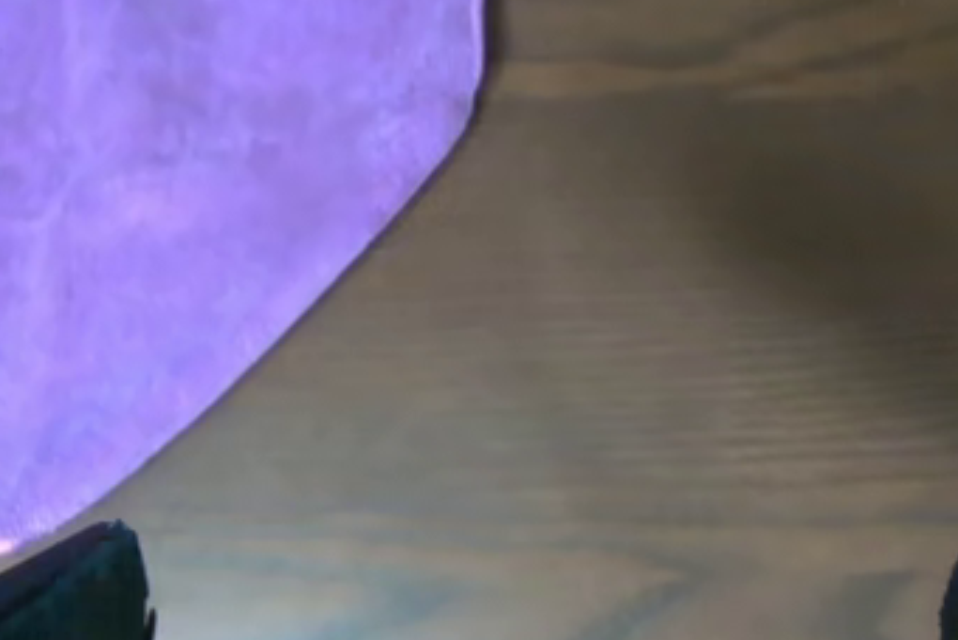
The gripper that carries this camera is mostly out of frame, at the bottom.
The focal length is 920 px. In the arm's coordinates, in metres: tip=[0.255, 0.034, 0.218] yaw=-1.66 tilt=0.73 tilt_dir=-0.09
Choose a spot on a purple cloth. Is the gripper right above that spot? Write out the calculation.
Purple cloth: at (114, 69)
Spot straight below the gripper: (546, 576)
Error right in the picture: about -0.170 m
Error up in the picture: about 0.189 m
Picture right, in the arm's axes = (cos(yaw), sin(yaw)) = (cos(-1.66), sin(-1.66)) = (-0.089, -0.996)
Picture up, in the arm's axes = (-sin(yaw), cos(yaw)) = (0.996, -0.089)
Move = error right * picture right + error up * picture up = -0.170 * (-0.089, -0.996) + 0.189 * (0.996, -0.089) = (0.203, 0.152) m
New position = tip + move = (0.255, 0.034) + (0.203, 0.152) = (0.458, 0.186) m
Distance to move = sqrt(0.203^2 + 0.152^2) = 0.254 m
Lined up (within 0.02 m)? 0.254 >= 0.02, so no
